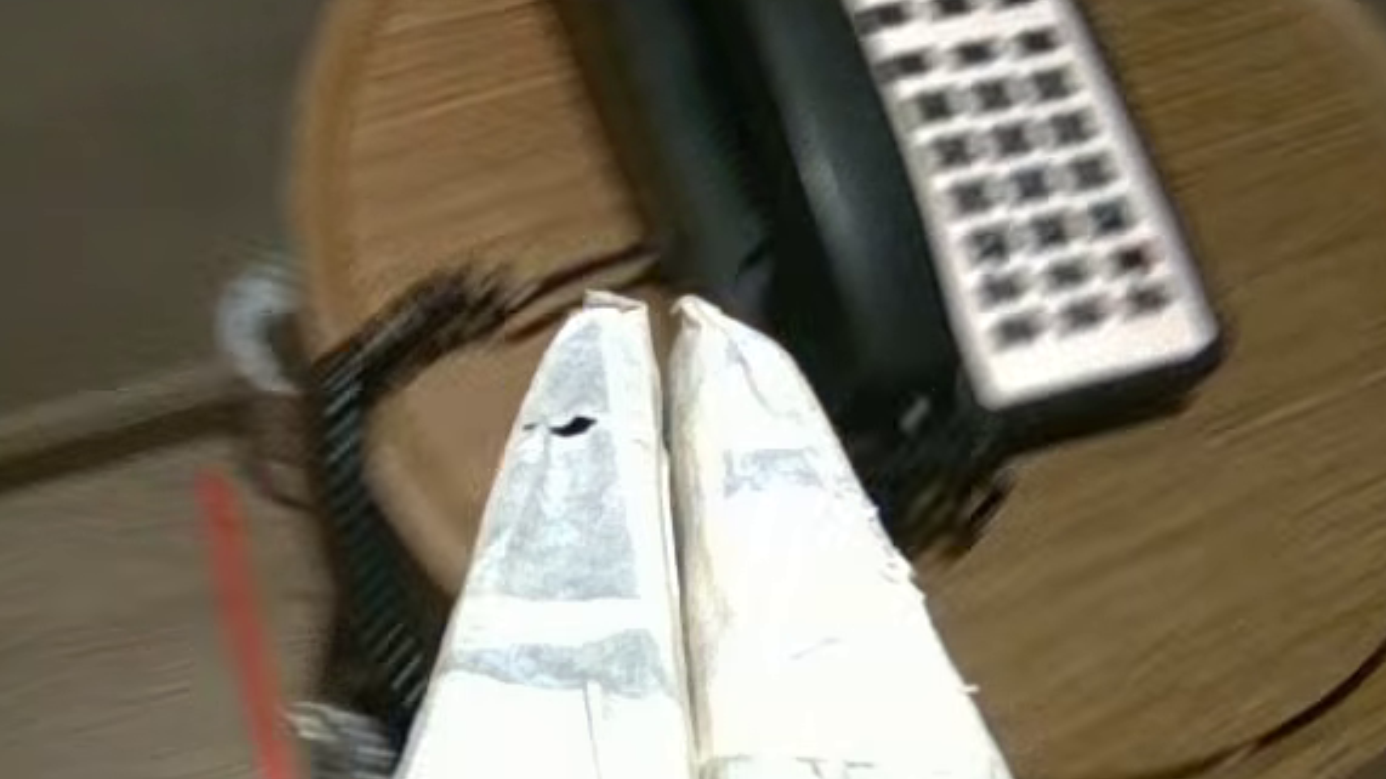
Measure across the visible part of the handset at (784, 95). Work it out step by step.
Physical size ≈ 4.1 cm
Edge pixels: (723, 118), (866, 65)
Size in the image = √((866 − 723)² + (118 − 65)²) = 153 px
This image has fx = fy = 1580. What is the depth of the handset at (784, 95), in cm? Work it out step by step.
Depth = focal length × physical size ÷ size in the image = 1580 × 4.1 ÷ 153 = 42.3 cm
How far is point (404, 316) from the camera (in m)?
0.43
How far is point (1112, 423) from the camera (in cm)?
45.6
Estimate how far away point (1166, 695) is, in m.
0.42
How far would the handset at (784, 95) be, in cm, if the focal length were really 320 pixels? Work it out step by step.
Depth = focal length × physical size ÷ size in the image = 320 × 4.1 ÷ 153 = 8.6 cm
